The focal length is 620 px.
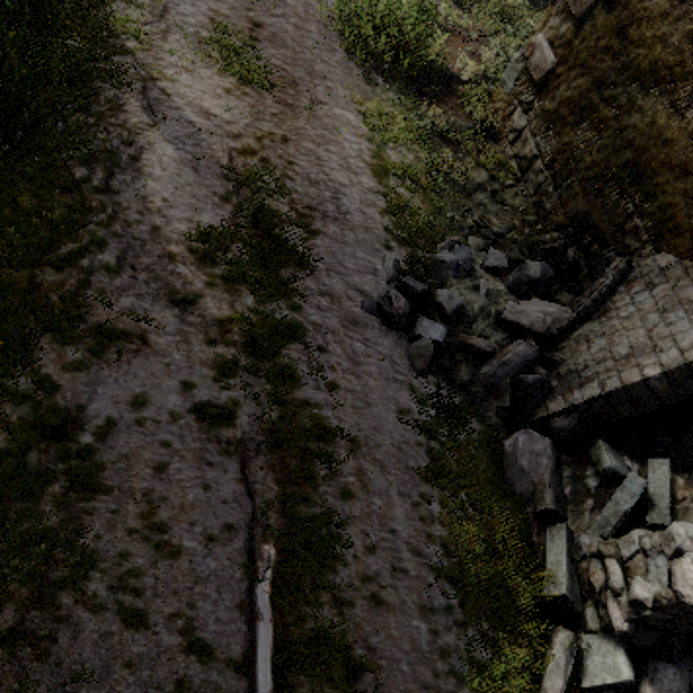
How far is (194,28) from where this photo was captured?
8262 millimetres

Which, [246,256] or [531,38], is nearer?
[246,256]

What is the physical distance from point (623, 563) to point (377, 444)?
207cm

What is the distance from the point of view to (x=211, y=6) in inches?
343

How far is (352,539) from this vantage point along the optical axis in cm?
470

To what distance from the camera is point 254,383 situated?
5287mm

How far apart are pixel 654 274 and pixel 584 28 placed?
3.46 meters

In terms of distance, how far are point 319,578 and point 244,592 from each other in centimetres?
56

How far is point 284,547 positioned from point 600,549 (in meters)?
2.53

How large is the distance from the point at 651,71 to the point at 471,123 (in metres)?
2.84

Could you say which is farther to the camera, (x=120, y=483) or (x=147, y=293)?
(x=147, y=293)

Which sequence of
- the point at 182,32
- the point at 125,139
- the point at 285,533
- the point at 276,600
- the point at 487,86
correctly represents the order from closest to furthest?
the point at 276,600
the point at 285,533
the point at 125,139
the point at 182,32
the point at 487,86

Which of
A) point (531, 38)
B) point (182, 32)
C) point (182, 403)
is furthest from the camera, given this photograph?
point (531, 38)

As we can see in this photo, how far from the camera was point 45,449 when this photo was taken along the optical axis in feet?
14.0

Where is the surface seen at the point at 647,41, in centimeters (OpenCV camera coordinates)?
(318, -322, 714)

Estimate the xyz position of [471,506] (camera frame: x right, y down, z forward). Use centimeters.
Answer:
(104, 137, 530)

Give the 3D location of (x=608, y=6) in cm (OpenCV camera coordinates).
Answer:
(299, -389, 772)

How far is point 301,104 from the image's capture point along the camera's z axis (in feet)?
26.5

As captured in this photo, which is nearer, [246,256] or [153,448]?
[153,448]

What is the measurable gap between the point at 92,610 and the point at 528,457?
3.82m

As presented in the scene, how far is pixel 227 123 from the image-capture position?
23.9ft

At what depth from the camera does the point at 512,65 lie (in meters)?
9.34

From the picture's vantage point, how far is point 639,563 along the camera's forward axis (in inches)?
184
